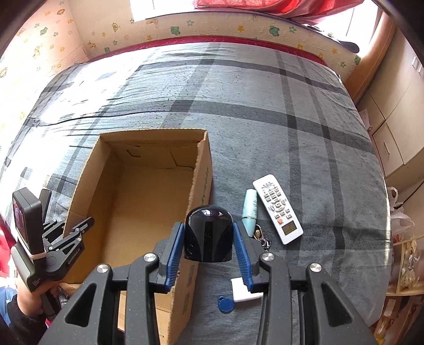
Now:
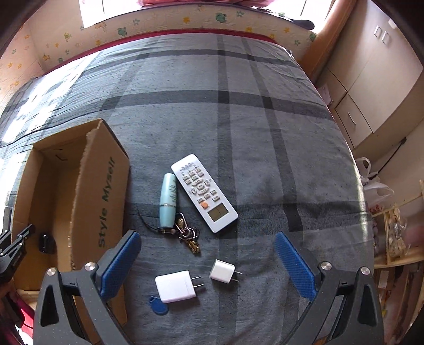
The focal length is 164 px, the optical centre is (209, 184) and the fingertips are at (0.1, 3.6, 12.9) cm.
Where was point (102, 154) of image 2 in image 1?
[205, 165]
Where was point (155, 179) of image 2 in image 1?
[237, 192]
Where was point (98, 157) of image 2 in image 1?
[203, 168]
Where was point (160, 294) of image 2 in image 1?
[234, 295]
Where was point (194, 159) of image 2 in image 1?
[273, 179]
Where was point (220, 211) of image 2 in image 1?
[291, 227]
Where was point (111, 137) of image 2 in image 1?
[208, 147]
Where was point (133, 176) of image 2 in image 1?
[215, 186]
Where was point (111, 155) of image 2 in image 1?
[207, 166]
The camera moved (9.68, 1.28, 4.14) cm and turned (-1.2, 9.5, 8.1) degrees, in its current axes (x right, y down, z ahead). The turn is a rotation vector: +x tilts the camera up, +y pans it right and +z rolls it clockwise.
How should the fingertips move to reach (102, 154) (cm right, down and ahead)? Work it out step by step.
Same point in image 1: (205, 165)
Lens distortion: too large to triangulate
Depth ≈ 18.7 cm
Right of the camera ≈ -14.6 cm
Down from the camera ≈ -4.0 cm
Offset = (right, down, depth) - fingertips = (-14.6, -4.0, 18.7) - (0.1, 3.6, 12.9) = (-14.7, -7.6, 5.8) cm
Between the fingers? no
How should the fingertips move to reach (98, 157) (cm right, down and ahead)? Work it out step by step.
Same point in image 1: (203, 168)
Lens distortion: too large to triangulate
Depth ≈ 17.8 cm
Right of the camera ≈ -14.6 cm
Down from the camera ≈ -3.5 cm
Offset = (right, down, depth) - fingertips = (-14.6, -3.5, 17.8) - (0.1, 3.6, 12.9) = (-14.7, -7.1, 4.9) cm
Between the fingers? no
